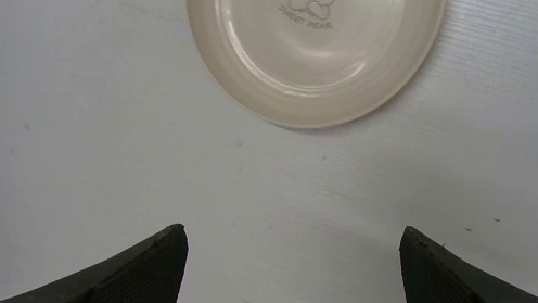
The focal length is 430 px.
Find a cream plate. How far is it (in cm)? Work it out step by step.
Location: (316, 14)
Opposite edges: (191, 23), (438, 23)
Apparent size = 438 - 191 = 247 px
Real size ≈ 19.2 cm
Distance = focal length × real size / apparent size = 430 × 19.2 / 247 = 33.4 cm
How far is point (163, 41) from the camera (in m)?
0.372
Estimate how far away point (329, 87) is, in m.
0.338
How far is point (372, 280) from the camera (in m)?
0.364
